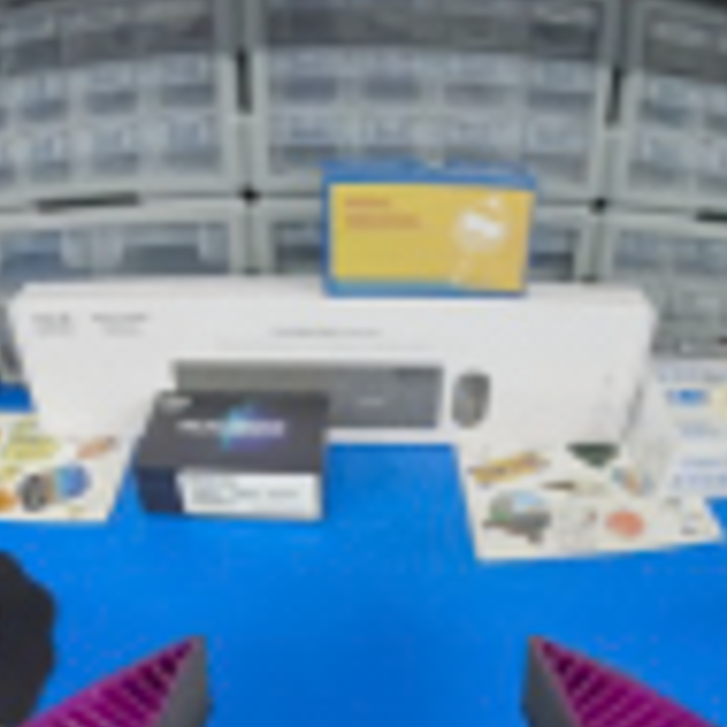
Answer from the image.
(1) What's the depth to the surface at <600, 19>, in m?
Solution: around 0.444m
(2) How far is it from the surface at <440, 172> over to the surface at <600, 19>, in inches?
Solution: around 7.1in
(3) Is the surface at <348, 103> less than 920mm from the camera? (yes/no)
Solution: yes
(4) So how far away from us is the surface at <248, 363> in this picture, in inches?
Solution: around 21.3in
